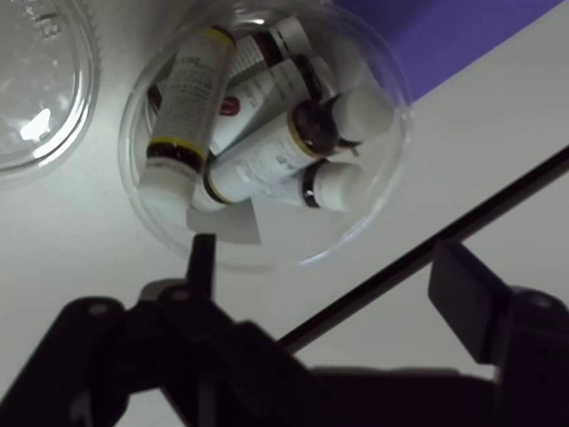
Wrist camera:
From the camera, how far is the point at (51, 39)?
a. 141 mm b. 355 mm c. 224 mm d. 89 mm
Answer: c. 224 mm
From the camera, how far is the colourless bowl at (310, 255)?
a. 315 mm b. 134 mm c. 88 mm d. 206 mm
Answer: a. 315 mm
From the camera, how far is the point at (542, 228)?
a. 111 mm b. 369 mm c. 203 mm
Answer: b. 369 mm
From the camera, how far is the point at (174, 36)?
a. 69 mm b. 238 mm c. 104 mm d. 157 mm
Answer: b. 238 mm
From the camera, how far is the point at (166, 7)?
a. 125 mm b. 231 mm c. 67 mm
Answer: b. 231 mm
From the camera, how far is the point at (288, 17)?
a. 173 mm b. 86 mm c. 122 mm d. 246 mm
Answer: d. 246 mm
